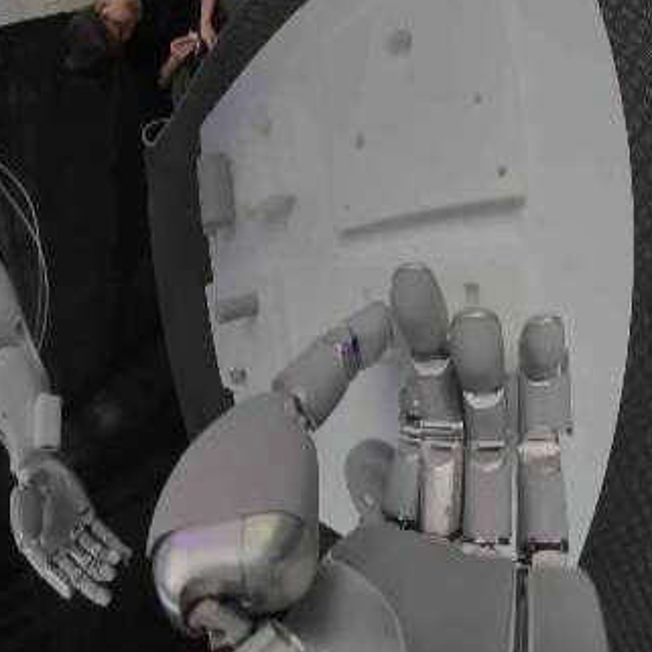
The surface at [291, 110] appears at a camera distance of 0.194m.
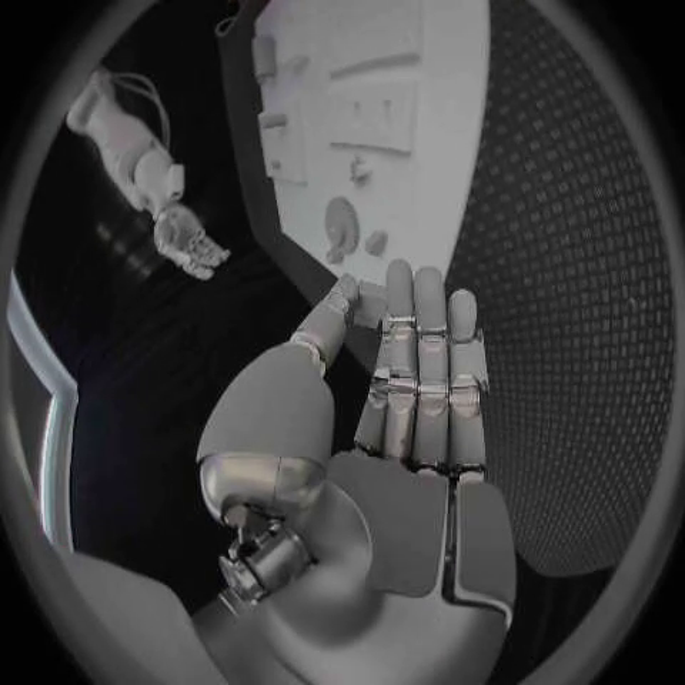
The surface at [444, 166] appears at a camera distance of 0.109m.
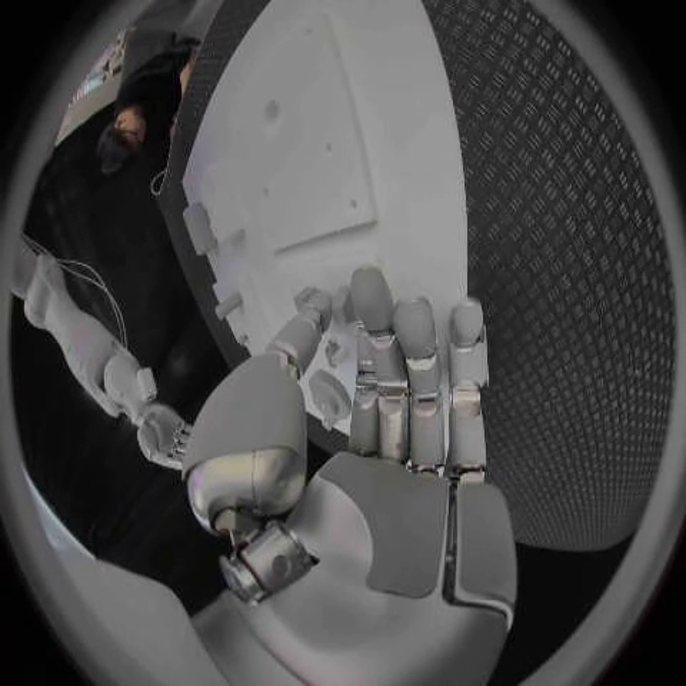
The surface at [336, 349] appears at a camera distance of 0.179m.
